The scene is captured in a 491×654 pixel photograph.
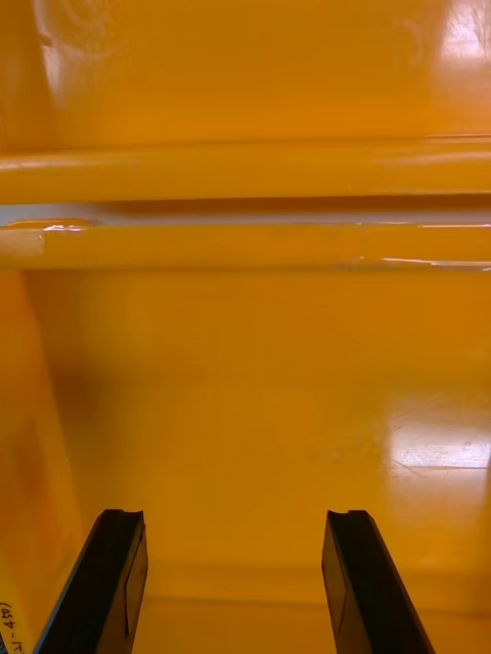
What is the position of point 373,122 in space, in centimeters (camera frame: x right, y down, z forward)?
(6.0, -9.0, 17.6)

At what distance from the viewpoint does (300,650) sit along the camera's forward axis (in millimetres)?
274

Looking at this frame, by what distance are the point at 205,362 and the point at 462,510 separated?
7.50 inches

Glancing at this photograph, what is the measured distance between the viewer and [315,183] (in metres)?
0.126

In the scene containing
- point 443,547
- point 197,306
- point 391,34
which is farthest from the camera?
point 443,547

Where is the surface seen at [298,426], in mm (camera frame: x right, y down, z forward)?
(36, 59, 237)

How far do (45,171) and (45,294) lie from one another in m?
0.101

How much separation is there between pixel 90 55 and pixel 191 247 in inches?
4.28

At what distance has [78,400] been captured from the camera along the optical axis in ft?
0.785

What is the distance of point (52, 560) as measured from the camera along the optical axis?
0.242 metres

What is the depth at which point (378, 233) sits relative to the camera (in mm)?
130

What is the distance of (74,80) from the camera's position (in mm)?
176

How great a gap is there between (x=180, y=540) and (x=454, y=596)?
0.198 metres

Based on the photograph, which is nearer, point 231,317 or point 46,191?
point 46,191

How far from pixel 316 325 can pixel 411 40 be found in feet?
0.428

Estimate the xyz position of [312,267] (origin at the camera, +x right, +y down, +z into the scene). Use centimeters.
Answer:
(2.5, -2.0, 13.6)

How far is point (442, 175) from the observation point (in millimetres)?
123

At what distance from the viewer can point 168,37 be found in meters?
0.168

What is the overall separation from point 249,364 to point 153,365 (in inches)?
2.11

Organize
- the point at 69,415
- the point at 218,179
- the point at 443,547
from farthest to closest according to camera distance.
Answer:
the point at 443,547 → the point at 69,415 → the point at 218,179

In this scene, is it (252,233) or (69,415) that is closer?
(252,233)

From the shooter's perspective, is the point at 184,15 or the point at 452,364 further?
the point at 452,364

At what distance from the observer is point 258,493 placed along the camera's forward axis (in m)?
0.258
